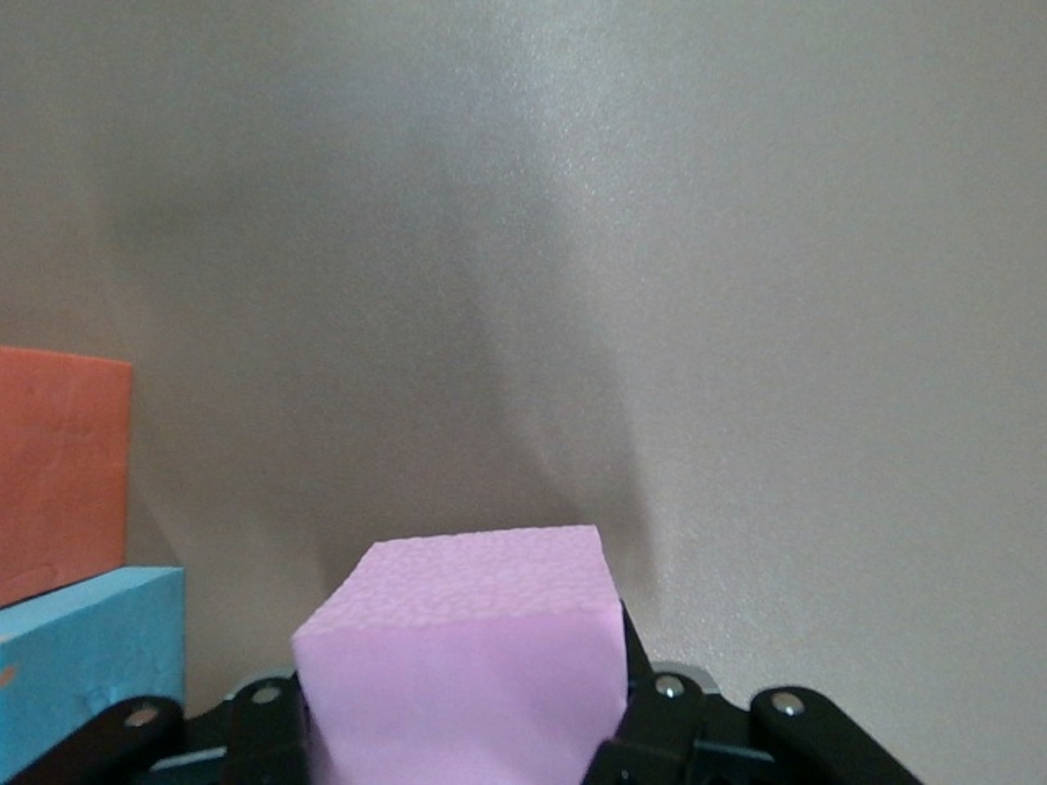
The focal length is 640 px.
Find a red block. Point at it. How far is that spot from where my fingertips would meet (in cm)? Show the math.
Where the fingertips would meet: at (485, 625), depth ~ 16.4 cm
Red block: at (62, 401), depth ~ 15.8 cm
Forward = object depth - fingertip depth = 15.8 - 16.4 = -0.6 cm
Right of the fingertips ~ -10.7 cm
Down from the fingertips ~ -5.8 cm
Total distance = sqrt(forward**2 + right**2 + down**2) = sqrt((-0.6)**2 + (-10.7)**2 + (-5.8)**2) = 12.2 cm
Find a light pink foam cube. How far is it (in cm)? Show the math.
Location: (463, 661)
Edge pixels: (297, 668), (624, 653)
Size in pixels = sqrt((624 - 297)**2 + (668 - 653)**2) = 327 px
True size ~ 5.8 cm
Distance = focal length * true size / size in pixels = 640 * 5.8 / 327 = 11.4 cm
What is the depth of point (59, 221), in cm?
18.8
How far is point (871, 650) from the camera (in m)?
0.175
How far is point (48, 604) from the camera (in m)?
0.143
